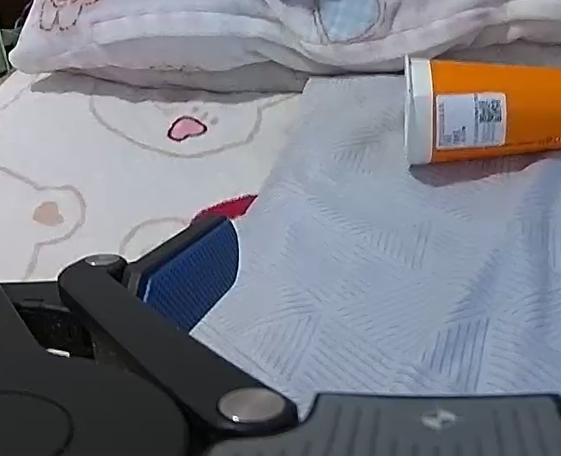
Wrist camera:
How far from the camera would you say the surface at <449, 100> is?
approximately 41.9 cm

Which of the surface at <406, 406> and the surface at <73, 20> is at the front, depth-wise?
the surface at <406, 406>

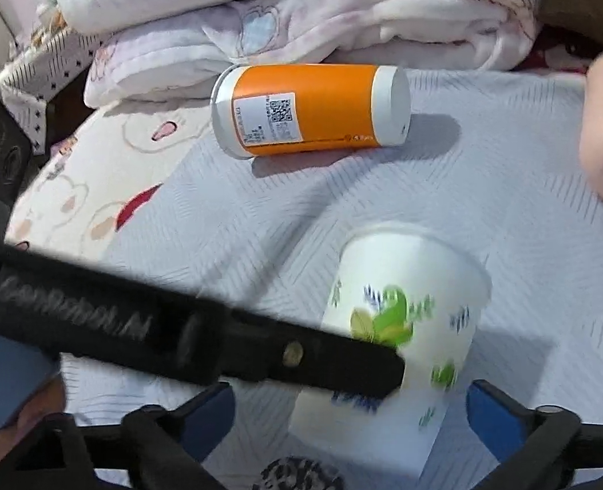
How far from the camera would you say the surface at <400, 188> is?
approximately 27.8 cm

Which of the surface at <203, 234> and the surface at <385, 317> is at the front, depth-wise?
the surface at <385, 317>

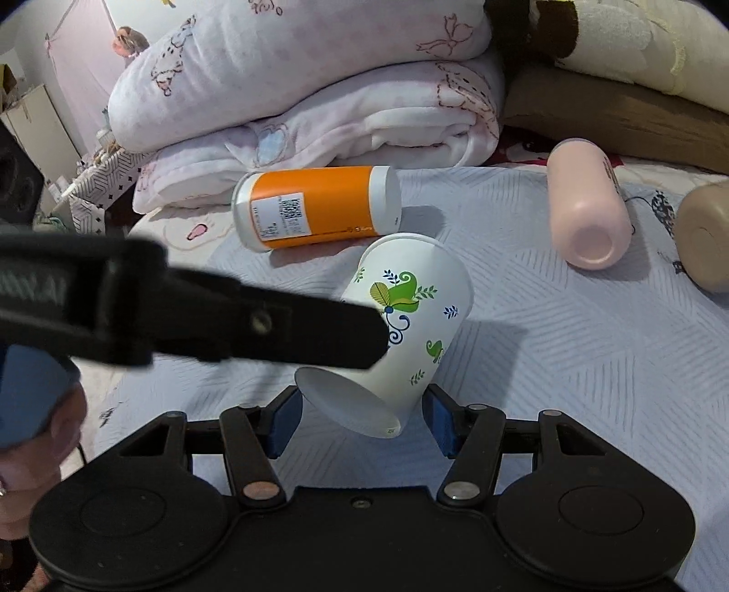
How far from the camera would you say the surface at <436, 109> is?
approximately 28.9 cm

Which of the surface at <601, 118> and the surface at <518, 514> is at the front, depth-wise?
the surface at <518, 514>

